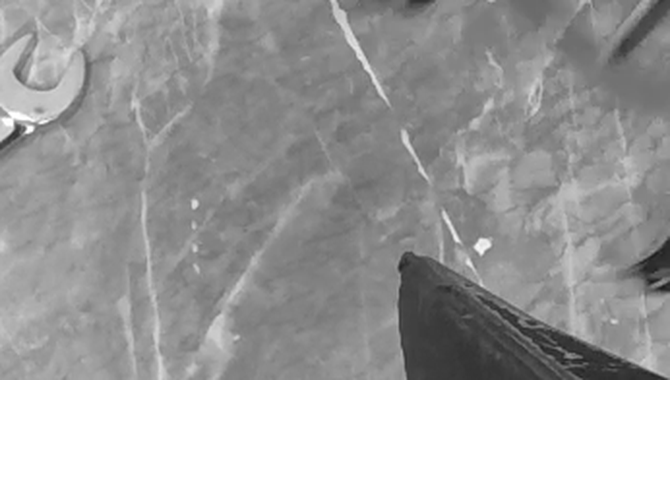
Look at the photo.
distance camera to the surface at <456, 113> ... 40.0 centimeters
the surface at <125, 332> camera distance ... 36.1 centimeters
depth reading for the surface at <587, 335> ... 37.3 centimeters
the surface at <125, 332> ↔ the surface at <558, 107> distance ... 22.1 centimeters
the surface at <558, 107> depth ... 40.3 centimeters
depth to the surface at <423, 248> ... 38.0 centimeters
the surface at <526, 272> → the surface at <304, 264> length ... 9.4 centimeters
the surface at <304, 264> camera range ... 37.5 centimeters
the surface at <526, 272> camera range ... 38.0 centimeters
